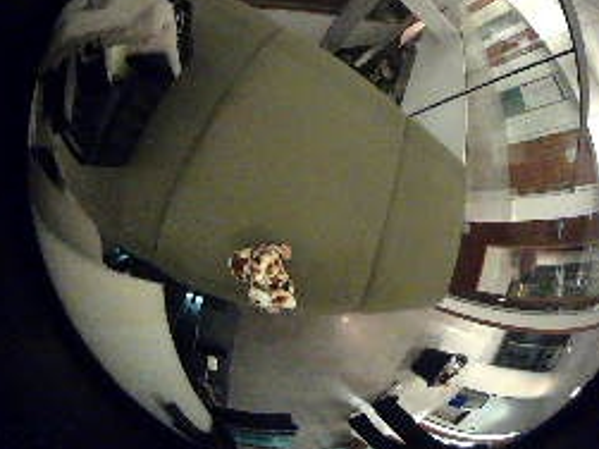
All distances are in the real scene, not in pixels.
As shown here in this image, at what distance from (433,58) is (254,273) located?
5007 millimetres

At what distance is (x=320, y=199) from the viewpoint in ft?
1.50

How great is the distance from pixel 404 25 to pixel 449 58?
8.658 feet

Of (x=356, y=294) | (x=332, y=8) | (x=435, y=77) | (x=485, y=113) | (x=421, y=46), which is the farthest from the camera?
(x=421, y=46)

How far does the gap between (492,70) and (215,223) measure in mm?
4073

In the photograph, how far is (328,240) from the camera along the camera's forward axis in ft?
1.58

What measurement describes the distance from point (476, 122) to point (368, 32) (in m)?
4.45

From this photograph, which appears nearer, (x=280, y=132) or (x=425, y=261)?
(x=280, y=132)

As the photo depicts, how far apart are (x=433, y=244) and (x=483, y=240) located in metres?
1.31

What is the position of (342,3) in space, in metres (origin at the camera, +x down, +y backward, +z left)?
(-5.222, -2.031, -0.619)

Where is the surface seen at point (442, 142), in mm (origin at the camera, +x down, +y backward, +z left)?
(-1023, -1763, -1977)

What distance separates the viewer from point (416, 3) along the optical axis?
47.98 inches

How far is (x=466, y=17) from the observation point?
96.1 centimetres

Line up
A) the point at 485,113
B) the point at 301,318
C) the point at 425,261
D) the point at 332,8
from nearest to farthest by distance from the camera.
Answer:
the point at 425,261, the point at 301,318, the point at 485,113, the point at 332,8

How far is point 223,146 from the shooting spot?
0.38 metres

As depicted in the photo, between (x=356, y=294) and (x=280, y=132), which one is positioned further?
(x=356, y=294)

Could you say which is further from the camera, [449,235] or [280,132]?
[449,235]

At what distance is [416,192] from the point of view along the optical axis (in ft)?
1.83

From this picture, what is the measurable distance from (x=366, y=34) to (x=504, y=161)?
17.004 ft

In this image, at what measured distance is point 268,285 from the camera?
0.38 meters

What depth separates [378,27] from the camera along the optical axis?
2.58 m

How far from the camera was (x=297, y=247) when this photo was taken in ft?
1.51

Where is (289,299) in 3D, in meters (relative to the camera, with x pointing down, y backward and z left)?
(0.170, -0.418, 0.027)
